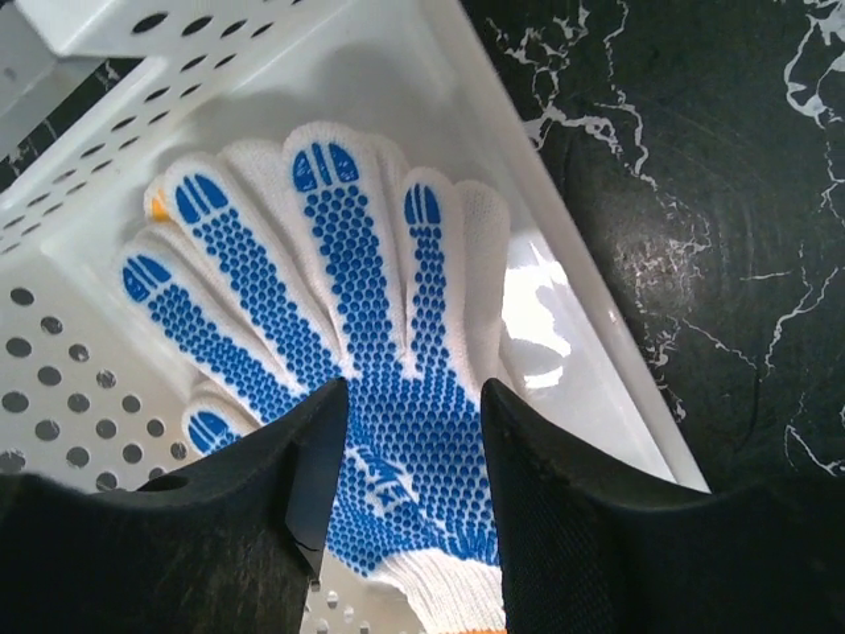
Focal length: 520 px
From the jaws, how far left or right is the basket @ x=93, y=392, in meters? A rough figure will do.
0.13 meters to the left
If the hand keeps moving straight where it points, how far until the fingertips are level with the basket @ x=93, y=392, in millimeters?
approximately 32 millimeters
